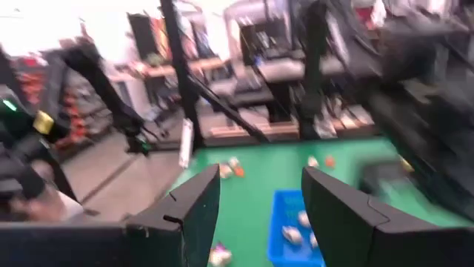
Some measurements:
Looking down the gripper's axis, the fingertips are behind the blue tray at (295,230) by 0.22 m.
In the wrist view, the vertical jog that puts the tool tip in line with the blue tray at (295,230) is 0.23 m down.
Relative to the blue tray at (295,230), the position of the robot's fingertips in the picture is higher.
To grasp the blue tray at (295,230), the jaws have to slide right.
